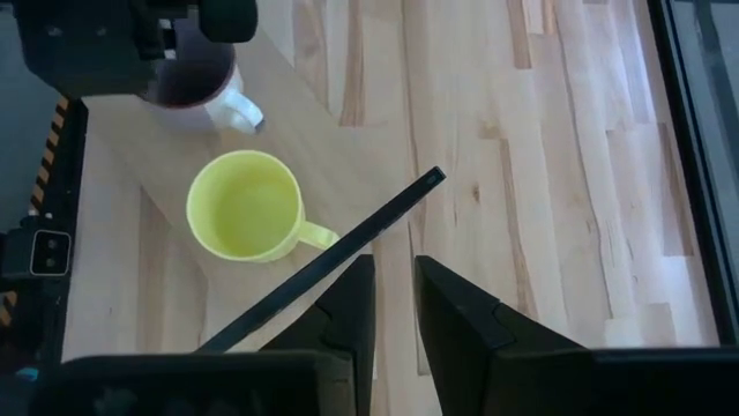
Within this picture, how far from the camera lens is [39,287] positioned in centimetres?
36.8

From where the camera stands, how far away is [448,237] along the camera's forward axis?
43.5 centimetres

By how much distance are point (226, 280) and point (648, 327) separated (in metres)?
0.472

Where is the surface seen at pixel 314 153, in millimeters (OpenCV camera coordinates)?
(-57, -56, 396)

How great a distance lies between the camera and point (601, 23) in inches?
20.07

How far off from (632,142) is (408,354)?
1.271 ft

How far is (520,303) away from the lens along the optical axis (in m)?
0.426

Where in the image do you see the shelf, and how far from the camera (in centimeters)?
[150,173], 38.0 centimeters

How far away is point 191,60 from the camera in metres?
0.300

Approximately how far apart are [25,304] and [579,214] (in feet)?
1.965

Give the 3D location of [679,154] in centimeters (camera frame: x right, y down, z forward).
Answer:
(39.9, -6.8, 48.0)

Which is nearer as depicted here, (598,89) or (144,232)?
(144,232)

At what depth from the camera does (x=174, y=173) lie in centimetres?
38.1

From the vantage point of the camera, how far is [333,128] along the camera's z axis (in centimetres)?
40.2

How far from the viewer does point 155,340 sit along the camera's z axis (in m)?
0.388

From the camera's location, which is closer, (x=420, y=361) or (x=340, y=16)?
(x=420, y=361)

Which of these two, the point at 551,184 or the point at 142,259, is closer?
the point at 142,259

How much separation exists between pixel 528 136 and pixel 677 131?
0.204 m
